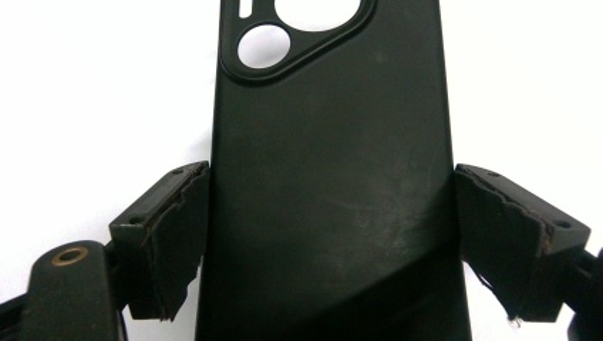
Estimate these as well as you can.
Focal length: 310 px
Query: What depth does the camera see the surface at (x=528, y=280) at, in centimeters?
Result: Its depth is about 6.3 cm.
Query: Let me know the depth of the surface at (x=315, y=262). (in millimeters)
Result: Somewhere near 84 mm.
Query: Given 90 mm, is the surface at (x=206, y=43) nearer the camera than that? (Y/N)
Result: N
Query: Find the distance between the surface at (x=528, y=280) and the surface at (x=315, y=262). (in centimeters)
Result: Close to 4.8 cm.
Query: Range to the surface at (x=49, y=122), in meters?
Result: 0.173 m, roughly.
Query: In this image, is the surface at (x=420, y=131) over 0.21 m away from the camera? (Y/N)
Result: N
